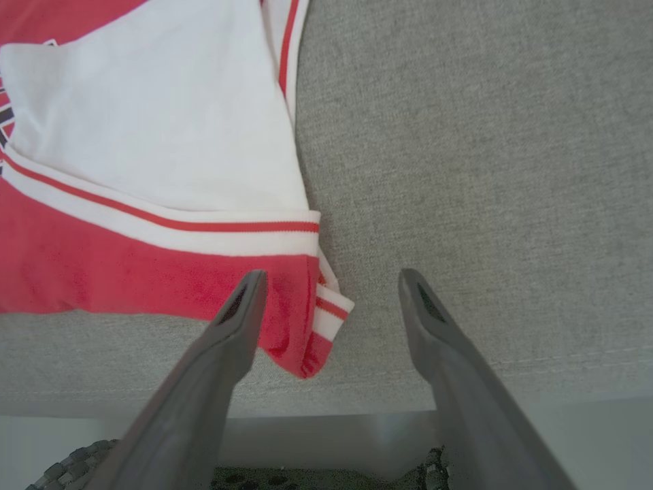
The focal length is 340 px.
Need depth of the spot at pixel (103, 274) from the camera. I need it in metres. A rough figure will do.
0.15 metres
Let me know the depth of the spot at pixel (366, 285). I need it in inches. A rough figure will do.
5 inches
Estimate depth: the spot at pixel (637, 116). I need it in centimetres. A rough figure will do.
10 centimetres
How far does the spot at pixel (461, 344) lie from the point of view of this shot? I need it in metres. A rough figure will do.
0.08 metres
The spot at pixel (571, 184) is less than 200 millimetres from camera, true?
yes
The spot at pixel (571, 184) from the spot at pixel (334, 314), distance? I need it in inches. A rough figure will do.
4 inches
